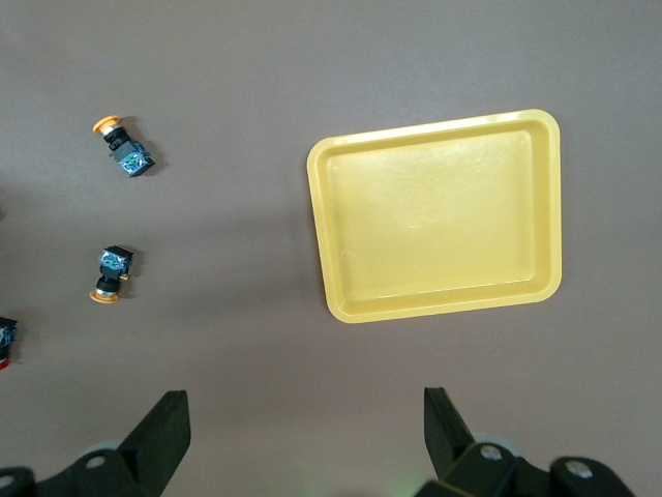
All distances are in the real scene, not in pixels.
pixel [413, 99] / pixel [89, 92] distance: 446 mm
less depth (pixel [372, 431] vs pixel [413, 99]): pixel [413, 99]
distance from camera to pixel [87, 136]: 563 mm
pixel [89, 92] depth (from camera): 550 mm
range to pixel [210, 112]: 550 mm
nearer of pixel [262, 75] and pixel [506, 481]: pixel [506, 481]
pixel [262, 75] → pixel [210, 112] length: 88 mm
